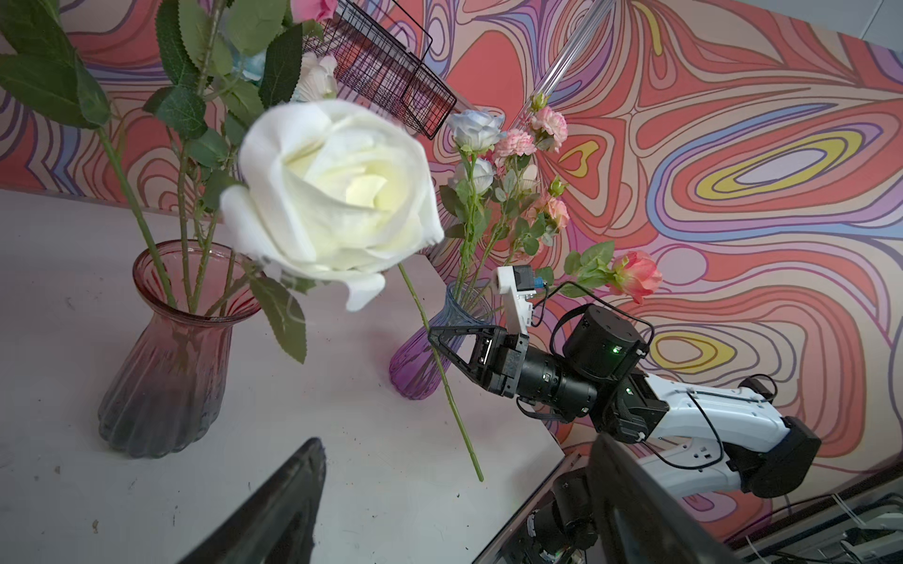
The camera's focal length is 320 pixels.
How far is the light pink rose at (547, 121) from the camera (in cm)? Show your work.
Actual span ≈ 6.8 cm
Edge pixels: (537, 111), (565, 140)
Span in pixels = √((565 - 537)² + (140 - 111)²) = 40 px
Depth = focal length × actual span / span in pixels = 320 × 6.8 / 40 = 54.4 cm
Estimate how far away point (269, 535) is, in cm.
6.6
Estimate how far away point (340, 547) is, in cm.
38.5
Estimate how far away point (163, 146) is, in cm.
55.0
